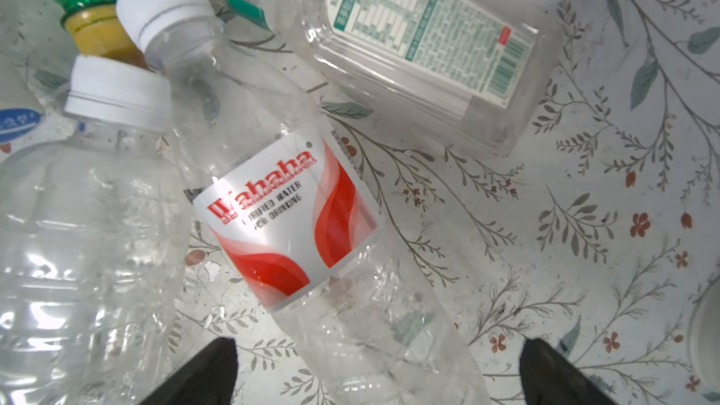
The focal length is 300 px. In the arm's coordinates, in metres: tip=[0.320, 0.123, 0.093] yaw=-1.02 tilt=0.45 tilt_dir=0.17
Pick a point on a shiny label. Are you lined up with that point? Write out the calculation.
Shiny label: at (286, 218)
Where the gripper would land: (351, 267)
Gap right in the picture ≈ -0.029 m
Gap up in the picture ≈ 0.038 m
Picture right, in the arm's axes = (cos(yaw), sin(yaw)) = (cos(-1.02), sin(-1.02)) = (0.523, -0.852)
Picture up, in the arm's axes = (-sin(yaw), cos(yaw)) = (0.852, 0.523)
Move = gap right × picture right + gap up × picture up = -0.029 × (0.523, -0.852) + 0.038 × (0.852, 0.523) = (0.017, 0.045) m
Target = tip + move = (0.320, 0.123) + (0.017, 0.045) = (0.337, 0.168) m
Distance to move = √(0.017² + 0.045²) = 0.048 m
Lined up (within 0.02 m)? 0.048 ≥ 0.02, so no
